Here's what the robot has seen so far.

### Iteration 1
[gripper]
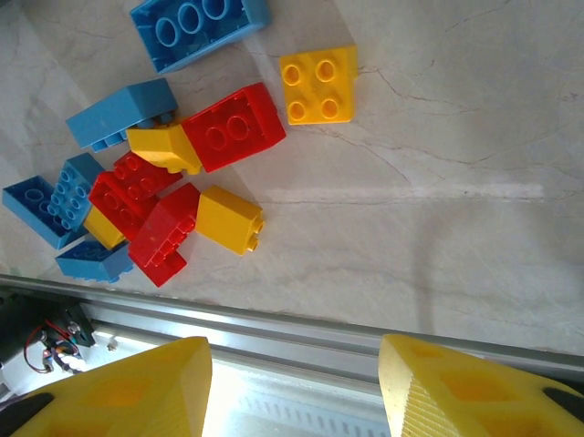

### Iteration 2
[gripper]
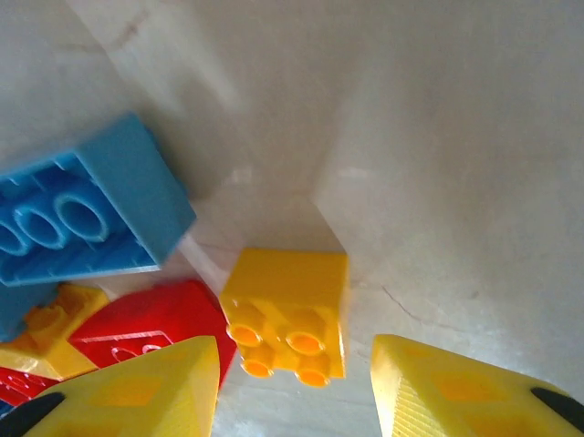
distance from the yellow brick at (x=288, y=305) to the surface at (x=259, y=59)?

0.06 meters

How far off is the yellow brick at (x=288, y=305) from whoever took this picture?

0.09 meters

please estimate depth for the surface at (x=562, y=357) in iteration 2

0.10 meters

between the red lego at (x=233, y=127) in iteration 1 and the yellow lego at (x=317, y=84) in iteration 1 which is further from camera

The red lego

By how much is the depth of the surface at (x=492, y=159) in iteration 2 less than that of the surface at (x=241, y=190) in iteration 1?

0.16 meters

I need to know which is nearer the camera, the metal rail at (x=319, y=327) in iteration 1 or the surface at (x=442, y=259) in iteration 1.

The surface at (x=442, y=259) in iteration 1

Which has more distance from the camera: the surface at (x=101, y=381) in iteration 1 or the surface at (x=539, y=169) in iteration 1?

The surface at (x=539, y=169) in iteration 1

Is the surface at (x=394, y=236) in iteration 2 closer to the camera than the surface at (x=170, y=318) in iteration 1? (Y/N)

Y

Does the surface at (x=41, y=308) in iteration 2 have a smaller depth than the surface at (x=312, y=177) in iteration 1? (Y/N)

Y

